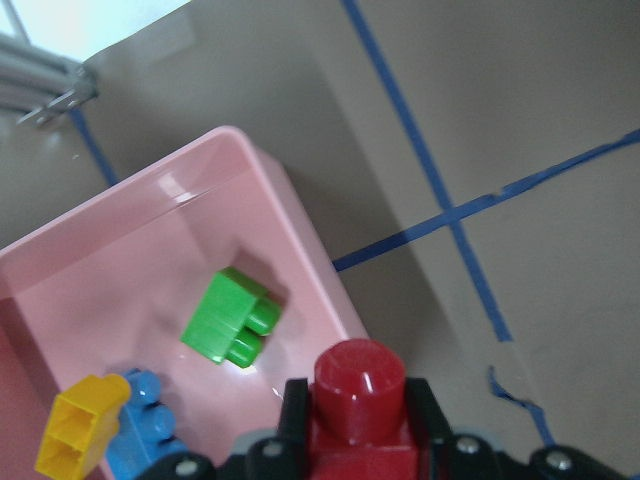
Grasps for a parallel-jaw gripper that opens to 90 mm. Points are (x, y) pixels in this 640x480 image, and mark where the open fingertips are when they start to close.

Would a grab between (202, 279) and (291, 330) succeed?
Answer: Yes

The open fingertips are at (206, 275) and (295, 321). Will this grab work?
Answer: Yes

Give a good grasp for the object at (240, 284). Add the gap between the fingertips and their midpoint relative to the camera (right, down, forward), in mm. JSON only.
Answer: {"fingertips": [[192, 294], [287, 342]], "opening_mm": 86, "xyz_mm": [-66, 63, 373]}

